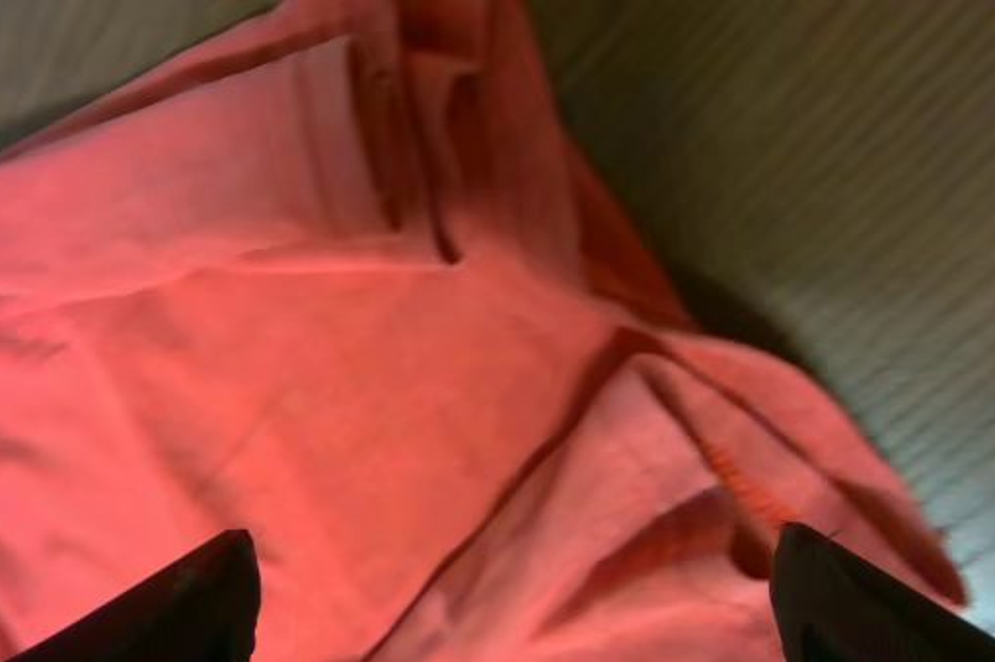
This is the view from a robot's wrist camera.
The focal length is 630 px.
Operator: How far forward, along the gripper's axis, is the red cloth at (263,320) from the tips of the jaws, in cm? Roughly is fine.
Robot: Around 10 cm forward.
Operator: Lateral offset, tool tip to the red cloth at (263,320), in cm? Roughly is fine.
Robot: 7 cm left to line up with the red cloth at (263,320).
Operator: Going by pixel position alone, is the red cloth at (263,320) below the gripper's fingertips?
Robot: No.
